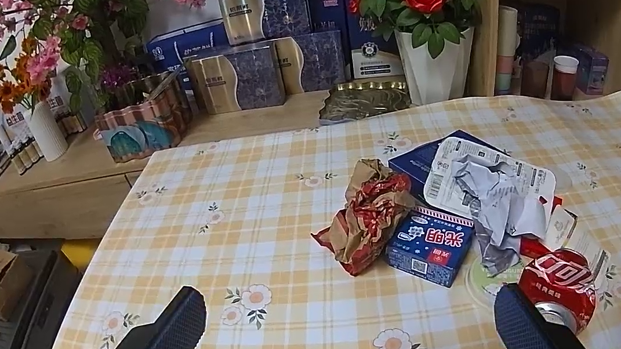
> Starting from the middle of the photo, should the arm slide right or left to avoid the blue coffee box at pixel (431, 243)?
left
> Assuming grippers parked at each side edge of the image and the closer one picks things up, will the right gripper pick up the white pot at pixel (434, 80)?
yes
